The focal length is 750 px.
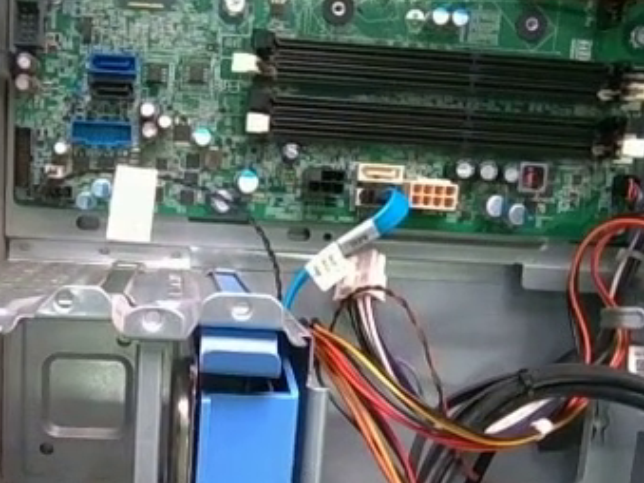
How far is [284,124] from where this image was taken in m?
0.29

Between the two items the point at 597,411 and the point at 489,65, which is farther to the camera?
the point at 489,65

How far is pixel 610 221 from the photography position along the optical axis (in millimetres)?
299

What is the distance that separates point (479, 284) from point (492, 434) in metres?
0.07

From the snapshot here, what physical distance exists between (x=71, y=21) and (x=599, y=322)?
239 millimetres

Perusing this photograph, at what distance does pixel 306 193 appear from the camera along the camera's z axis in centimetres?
29.4

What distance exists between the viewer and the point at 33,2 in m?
0.27

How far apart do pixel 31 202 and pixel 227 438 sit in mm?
165

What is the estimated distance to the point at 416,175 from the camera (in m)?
0.30

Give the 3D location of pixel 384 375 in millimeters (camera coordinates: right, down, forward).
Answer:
(21, 45, 255)

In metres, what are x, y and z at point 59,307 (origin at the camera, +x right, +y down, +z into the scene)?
(-0.053, 0.013, 0.145)

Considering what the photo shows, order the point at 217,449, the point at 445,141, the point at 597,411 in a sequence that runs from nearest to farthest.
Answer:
the point at 217,449 → the point at 597,411 → the point at 445,141

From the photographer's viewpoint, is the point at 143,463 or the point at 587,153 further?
the point at 587,153

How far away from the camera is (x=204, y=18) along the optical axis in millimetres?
286

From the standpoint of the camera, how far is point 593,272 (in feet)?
1.00

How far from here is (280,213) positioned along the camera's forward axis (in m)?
0.30

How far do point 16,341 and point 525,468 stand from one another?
0.748 ft

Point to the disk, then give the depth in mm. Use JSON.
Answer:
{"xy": [246, 423], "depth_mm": 156}
